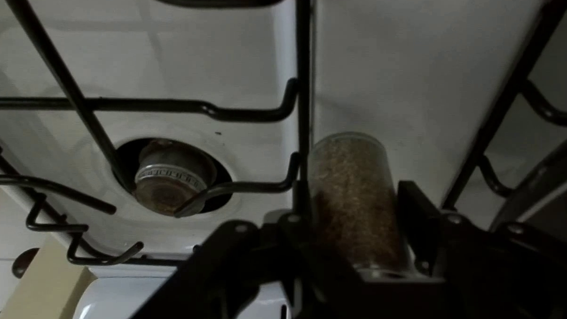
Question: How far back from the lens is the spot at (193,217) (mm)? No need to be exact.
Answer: 323 millimetres

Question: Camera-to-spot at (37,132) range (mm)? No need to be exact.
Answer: 265 millimetres

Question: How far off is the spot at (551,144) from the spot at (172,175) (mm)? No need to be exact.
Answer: 257 millimetres

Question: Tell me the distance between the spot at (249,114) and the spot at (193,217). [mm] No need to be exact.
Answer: 184 millimetres

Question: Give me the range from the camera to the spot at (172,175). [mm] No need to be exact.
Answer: 268 millimetres

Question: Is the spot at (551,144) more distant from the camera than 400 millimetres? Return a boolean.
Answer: false

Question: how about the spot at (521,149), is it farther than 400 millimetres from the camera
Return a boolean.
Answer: false

